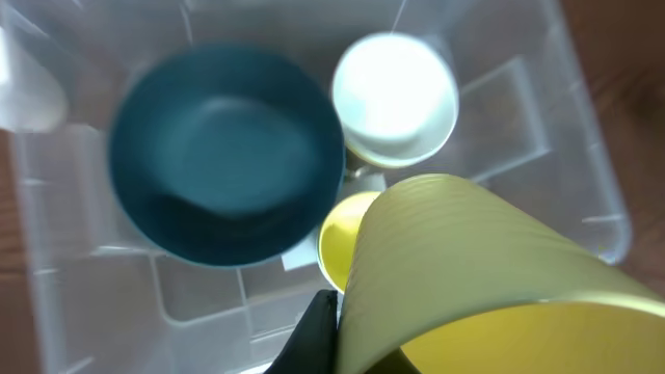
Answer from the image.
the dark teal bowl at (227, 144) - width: 6.4 inches
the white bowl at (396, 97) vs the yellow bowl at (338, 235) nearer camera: the yellow bowl
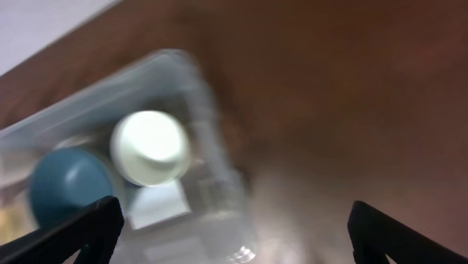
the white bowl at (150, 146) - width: 5.0 inches
